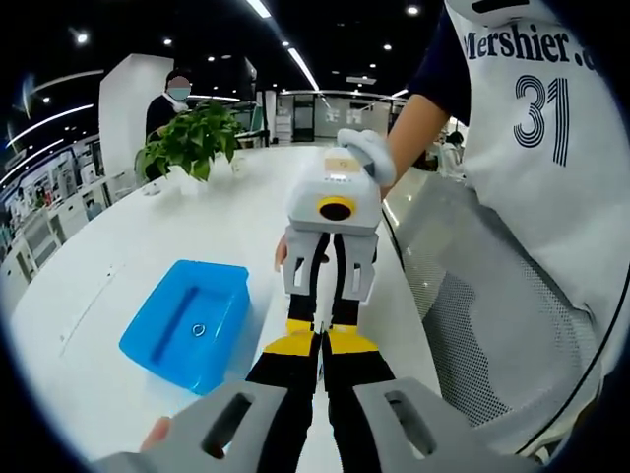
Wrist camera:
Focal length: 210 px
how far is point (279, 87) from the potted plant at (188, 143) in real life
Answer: I'd say 5.979 meters.
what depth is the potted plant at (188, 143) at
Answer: Depth: 0.497 meters.
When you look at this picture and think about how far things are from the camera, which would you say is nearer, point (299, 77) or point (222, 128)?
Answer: It looks like point (222, 128) is nearer.
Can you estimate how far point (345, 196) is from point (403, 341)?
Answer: About 0.193 meters, straight-line.
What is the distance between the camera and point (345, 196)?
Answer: Close to 0.139 meters.
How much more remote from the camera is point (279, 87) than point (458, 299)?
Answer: 4.560 meters.
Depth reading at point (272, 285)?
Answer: The camera is 0.301 meters from point (272, 285).
